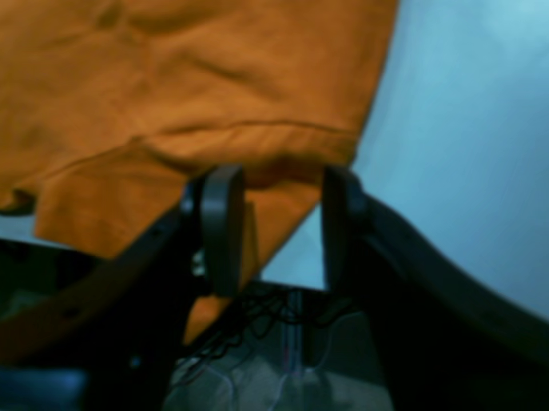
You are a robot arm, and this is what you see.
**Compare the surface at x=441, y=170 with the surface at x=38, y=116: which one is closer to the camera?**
the surface at x=441, y=170

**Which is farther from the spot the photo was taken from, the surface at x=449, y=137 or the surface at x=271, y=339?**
the surface at x=271, y=339

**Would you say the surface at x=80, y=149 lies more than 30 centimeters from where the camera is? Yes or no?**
no

